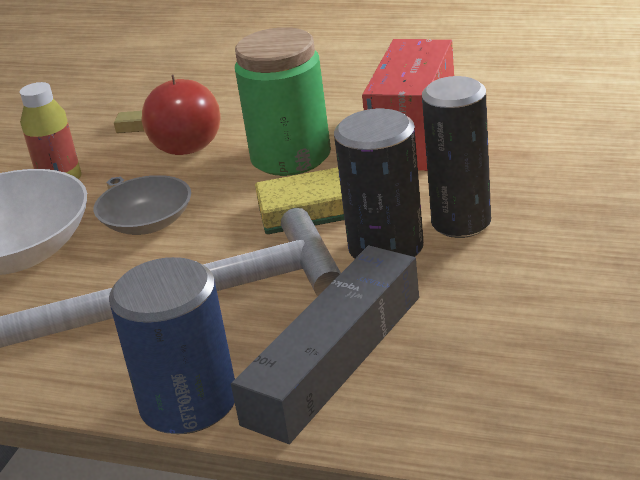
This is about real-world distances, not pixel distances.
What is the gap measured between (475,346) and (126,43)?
0.778 m

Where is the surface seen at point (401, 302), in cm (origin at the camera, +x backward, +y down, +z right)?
(-88.7, 4.9, 6.4)

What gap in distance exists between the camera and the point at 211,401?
79.9cm

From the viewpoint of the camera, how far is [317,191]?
3.368ft

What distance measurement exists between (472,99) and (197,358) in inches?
12.45

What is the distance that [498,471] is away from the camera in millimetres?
743

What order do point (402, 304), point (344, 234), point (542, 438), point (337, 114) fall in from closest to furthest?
point (542, 438) < point (402, 304) < point (344, 234) < point (337, 114)

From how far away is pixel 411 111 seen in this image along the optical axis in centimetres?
105.3

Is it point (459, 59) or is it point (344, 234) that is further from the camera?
point (459, 59)

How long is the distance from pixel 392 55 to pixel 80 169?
342 mm

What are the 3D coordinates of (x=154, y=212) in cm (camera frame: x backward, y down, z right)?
(-107.2, -2.6, -15.8)

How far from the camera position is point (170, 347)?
762mm

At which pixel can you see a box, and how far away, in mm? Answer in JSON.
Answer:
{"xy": [325, 344], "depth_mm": 811}

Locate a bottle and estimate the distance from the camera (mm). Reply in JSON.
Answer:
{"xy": [47, 131], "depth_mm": 1110}

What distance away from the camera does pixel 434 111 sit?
0.917 metres

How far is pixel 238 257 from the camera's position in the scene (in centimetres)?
95.0

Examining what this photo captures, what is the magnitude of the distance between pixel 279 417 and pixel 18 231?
0.416m

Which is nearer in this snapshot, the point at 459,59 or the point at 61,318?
the point at 61,318

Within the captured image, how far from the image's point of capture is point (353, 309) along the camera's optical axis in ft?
2.763
